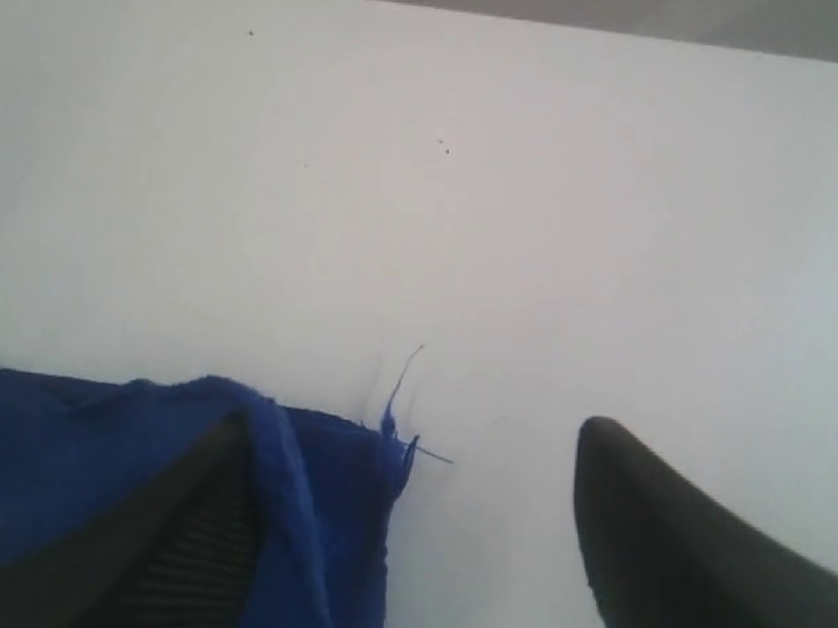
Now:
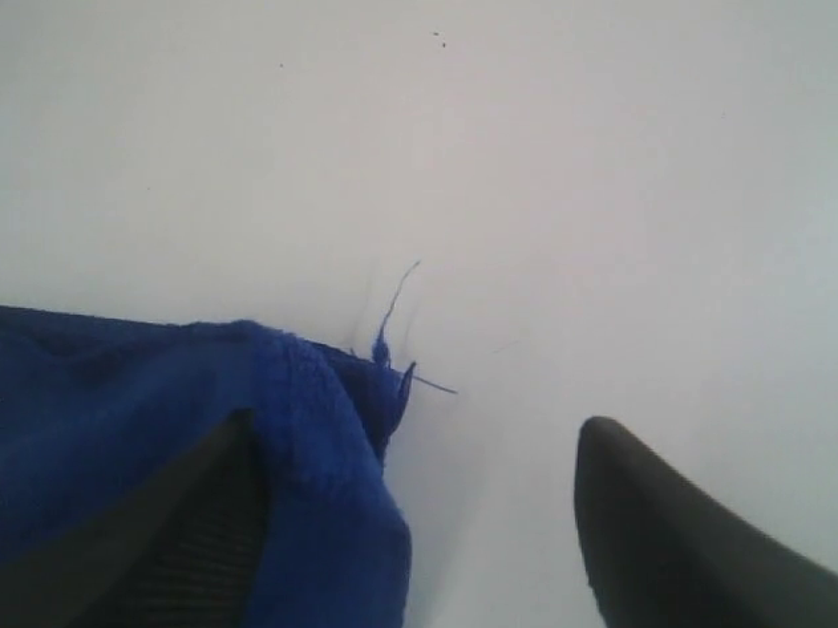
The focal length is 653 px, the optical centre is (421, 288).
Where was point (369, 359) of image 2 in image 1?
[378, 430]
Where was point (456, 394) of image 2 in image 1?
[454, 466]
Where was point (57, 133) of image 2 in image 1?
[105, 223]
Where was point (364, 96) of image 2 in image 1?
[376, 194]
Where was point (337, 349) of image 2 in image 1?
[349, 421]
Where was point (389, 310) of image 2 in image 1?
[396, 388]
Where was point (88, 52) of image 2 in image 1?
[134, 151]
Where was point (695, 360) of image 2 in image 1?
[666, 438]
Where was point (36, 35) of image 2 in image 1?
[87, 134]
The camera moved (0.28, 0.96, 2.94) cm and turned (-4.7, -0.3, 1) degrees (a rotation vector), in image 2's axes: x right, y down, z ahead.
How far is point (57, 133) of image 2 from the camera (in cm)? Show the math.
In image 1: (105, 223)
Lens distortion: small
With the camera's turn undone = (105, 223) rotated by (4.7, 0.3, -1) degrees = (104, 174)
Disparity in x = 104 - 57 = 47 px
Pixels from centre = 104 - 421 = -317 px
Depth = (focal length × move right - pixels from centre × move ahead) / disparity = (653 × 0.28 - (-317) × 2.94) / 47 = (182.84 - (-931.98)) / 47 = 1114.82 / 47 = 23.7 cm
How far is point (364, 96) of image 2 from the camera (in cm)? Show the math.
In image 1: (376, 194)
Lens distortion: small
With the camera's turn undone = (376, 194) rotated by (4.7, 0.3, -1) degrees = (377, 139)
Disparity in y = 139 - 96 = 43 px
Pixels from centre = 139 - 288 = -149 px
Depth = (focal length × move down - pixels from centre × move ahead) / disparity = (653 × 0.96 - (-149) × 2.94) / 43 = (626.88 - (-438.06)) / 43 = 1064.94 / 43 = 24.8 cm
